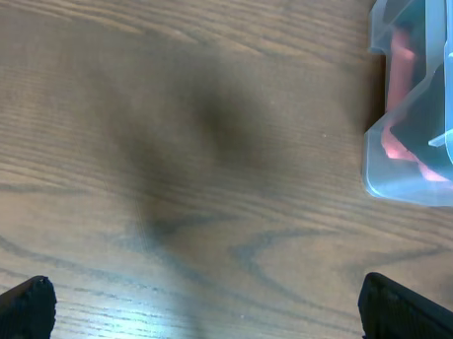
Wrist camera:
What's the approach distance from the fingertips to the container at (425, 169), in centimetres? 15.0cm.
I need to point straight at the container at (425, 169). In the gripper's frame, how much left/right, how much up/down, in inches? 6.8in right / 1.1in down.
